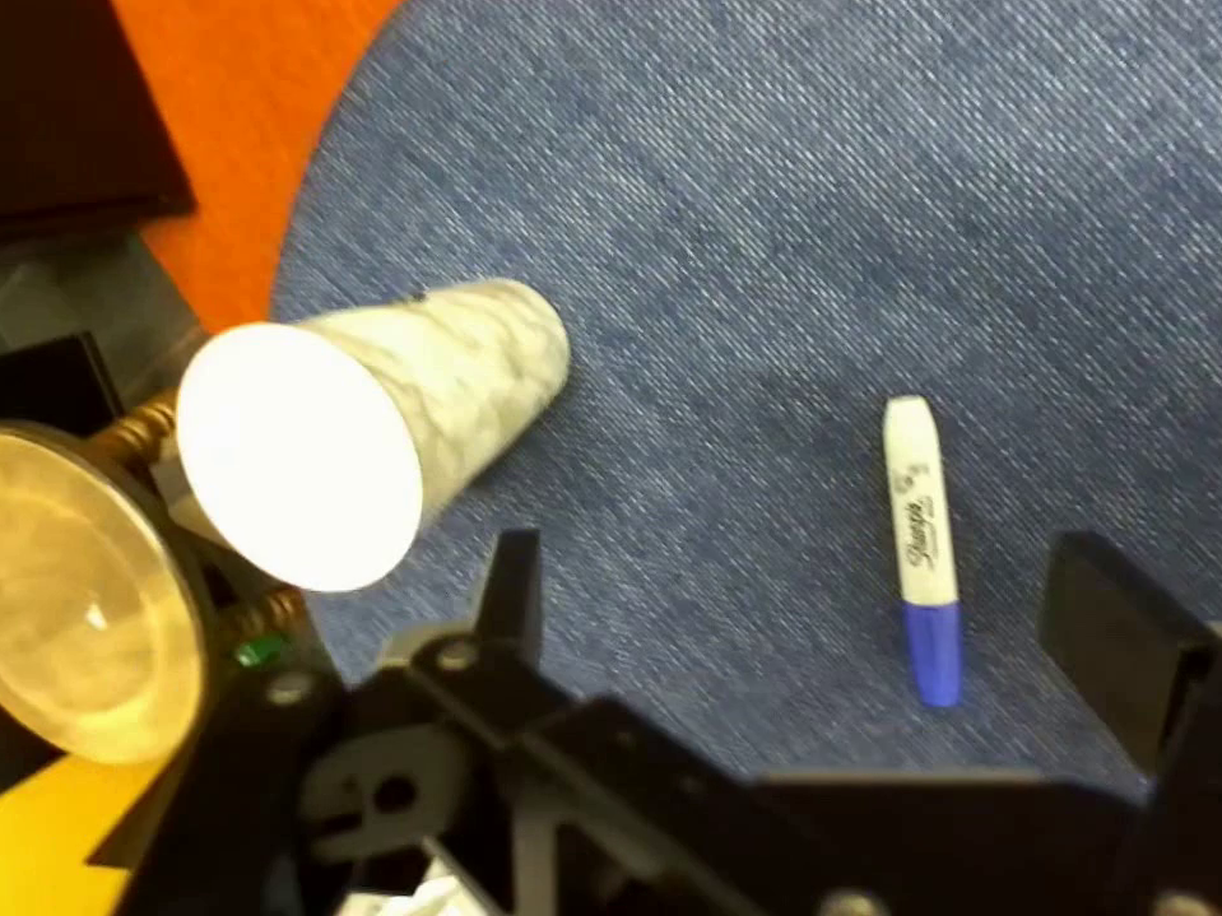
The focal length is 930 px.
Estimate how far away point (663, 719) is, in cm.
46.8
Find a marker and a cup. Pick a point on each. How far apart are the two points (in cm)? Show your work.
Marker: at (909, 423), depth: about 36.3 cm
Cup: at (354, 408), depth: about 28.3 cm
Offset in the image plane: about 19.3 cm
Depth offset = 36.3 - 28.3 = 8.0 cm
Straight-line distance = sqrt(offset in the image plane^2 + depth offset^2) = sqrt(19.3^2 + 8.0^2) = 20.9 cm
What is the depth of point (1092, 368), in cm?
34.2
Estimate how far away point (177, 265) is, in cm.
133.6
